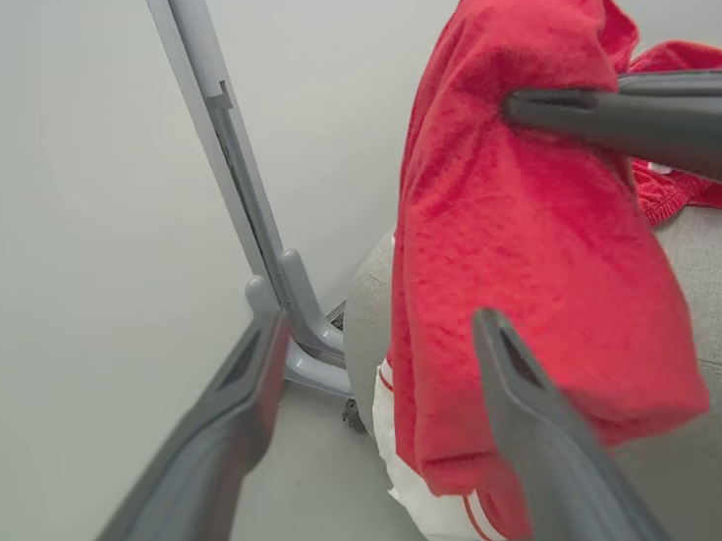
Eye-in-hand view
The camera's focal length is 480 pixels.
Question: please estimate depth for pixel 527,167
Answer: 15.3 cm

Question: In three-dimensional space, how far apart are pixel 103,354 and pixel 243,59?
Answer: 40.8 cm

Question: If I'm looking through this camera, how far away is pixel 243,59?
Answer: 64.5 cm

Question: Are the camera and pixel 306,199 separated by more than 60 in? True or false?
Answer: false

